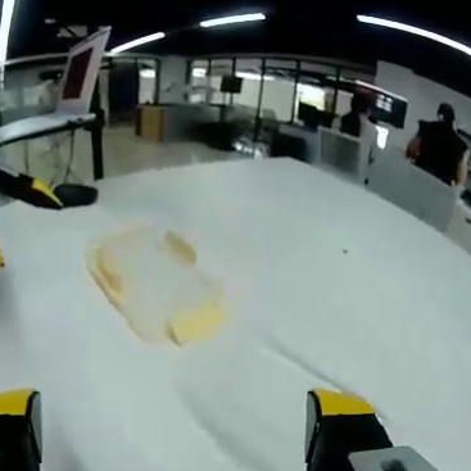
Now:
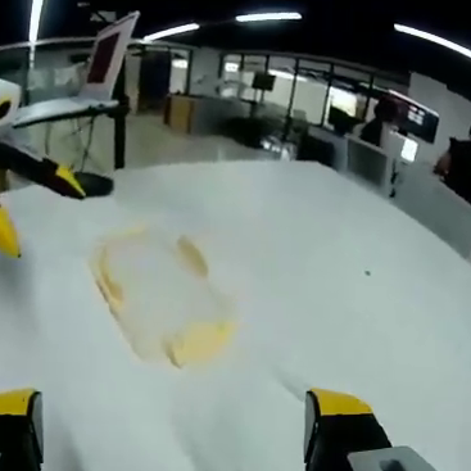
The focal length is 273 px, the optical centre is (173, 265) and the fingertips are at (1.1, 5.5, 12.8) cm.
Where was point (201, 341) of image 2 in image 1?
[197, 321]
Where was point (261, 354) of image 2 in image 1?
[254, 328]
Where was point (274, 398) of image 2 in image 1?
[271, 365]
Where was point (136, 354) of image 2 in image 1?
[139, 337]
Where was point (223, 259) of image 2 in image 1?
[210, 248]
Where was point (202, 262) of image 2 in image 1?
[190, 252]
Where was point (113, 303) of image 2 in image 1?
[112, 295]
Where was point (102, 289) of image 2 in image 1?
[100, 283]
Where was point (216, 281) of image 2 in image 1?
[205, 268]
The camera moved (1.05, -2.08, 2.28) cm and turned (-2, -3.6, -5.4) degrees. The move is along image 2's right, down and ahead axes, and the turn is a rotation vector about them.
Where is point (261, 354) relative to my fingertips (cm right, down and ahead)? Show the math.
In image 1: (254, 328)
Lens distortion: too large to triangulate
Depth by eye ≈ 23.5 cm
Right of the camera ≈ 8.2 cm
Down from the camera ≈ 8.3 cm
From the fingertips = (right, down, depth) − fingertips = (8.2, 8.3, 23.5) − (1.1, 5.5, 12.8) = (7.1, 2.8, 10.7) cm
Is that point where the fingertips would close? no
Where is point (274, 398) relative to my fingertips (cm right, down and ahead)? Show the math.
In image 1: (271, 365)
Lens distortion: too large to triangulate
Depth by eye ≈ 19.9 cm
Right of the camera ≈ 8.5 cm
Down from the camera ≈ 11.2 cm
From the fingertips = (right, down, depth) − fingertips = (8.5, 11.2, 19.9) − (1.1, 5.5, 12.8) = (7.4, 5.7, 7.1) cm
Is that point where the fingertips would close? no
